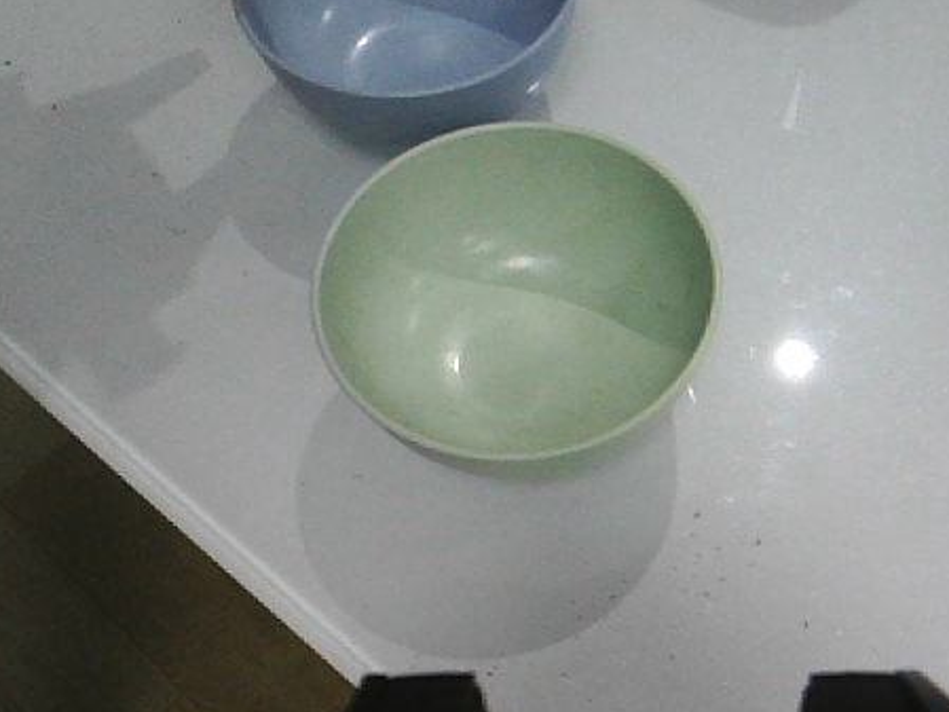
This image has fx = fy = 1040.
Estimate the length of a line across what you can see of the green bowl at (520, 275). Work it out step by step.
Real span ~ 12.9 cm
Edges: (313, 291), (717, 291)
Span in the image = 717 - 313 = 404 px
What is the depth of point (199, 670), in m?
1.202
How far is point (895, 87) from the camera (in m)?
0.459
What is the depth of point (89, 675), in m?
1.204
